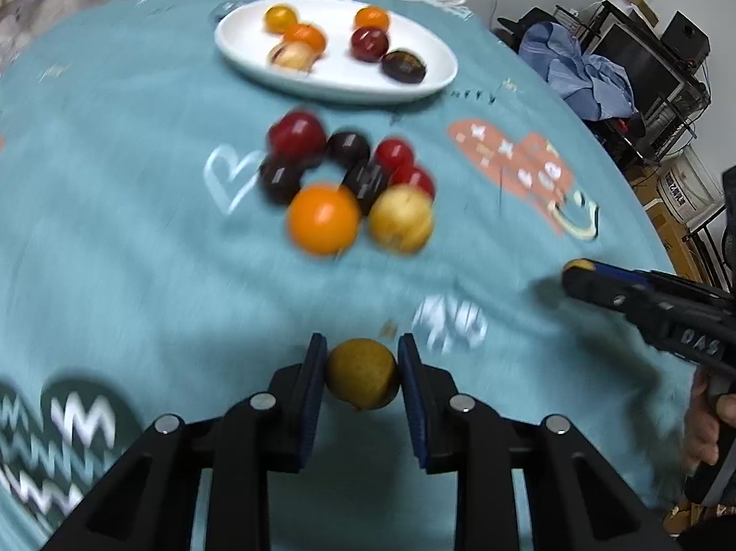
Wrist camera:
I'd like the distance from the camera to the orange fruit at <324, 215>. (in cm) Approx. 15.9 cm
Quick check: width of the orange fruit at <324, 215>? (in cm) Approx. 3.9 cm
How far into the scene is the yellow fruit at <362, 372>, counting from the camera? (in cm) Approx. 10.5 cm
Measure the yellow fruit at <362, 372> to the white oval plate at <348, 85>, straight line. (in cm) Approx. 20.3 cm
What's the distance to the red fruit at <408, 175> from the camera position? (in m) Approx. 0.195 m
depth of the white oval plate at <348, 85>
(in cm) Approx. 21.6 cm
